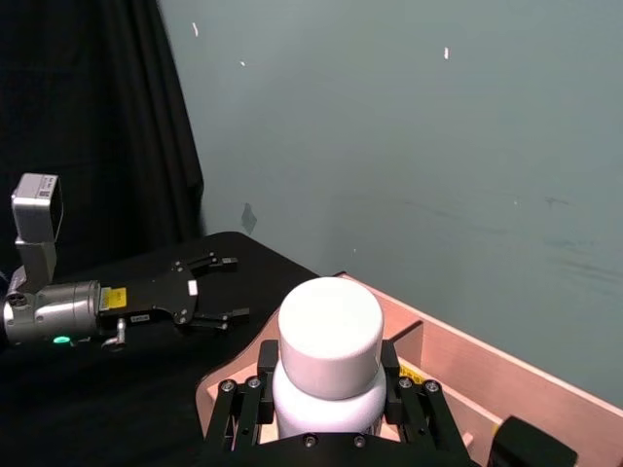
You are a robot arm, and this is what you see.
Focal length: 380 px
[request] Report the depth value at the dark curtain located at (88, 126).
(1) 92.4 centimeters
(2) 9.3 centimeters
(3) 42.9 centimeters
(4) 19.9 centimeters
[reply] (1)
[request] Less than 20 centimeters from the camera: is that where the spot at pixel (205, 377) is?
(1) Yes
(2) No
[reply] (2)
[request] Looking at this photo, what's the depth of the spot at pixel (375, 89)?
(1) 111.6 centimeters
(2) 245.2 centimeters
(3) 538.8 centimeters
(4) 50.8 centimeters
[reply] (4)
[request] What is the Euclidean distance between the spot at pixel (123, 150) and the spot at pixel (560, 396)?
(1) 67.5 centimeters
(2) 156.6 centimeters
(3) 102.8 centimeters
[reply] (3)
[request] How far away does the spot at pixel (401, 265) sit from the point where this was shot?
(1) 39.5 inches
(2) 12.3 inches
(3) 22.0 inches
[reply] (3)
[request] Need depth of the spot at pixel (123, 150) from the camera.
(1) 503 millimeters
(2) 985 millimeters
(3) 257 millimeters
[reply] (2)
